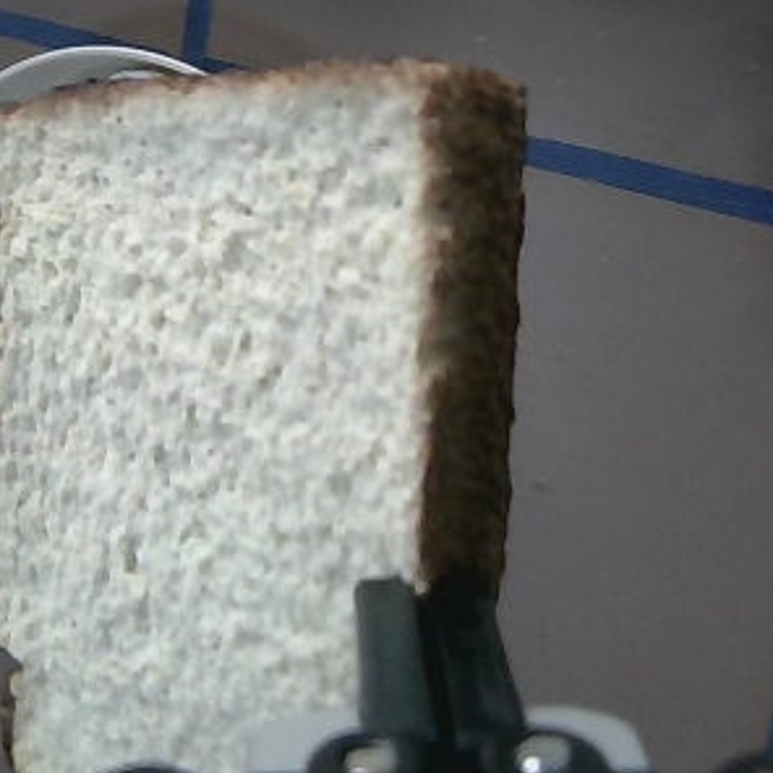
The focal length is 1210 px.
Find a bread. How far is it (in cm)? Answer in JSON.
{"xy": [259, 265], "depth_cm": 17.0}
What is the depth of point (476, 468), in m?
0.156
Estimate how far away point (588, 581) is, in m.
0.399
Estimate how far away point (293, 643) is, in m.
0.162
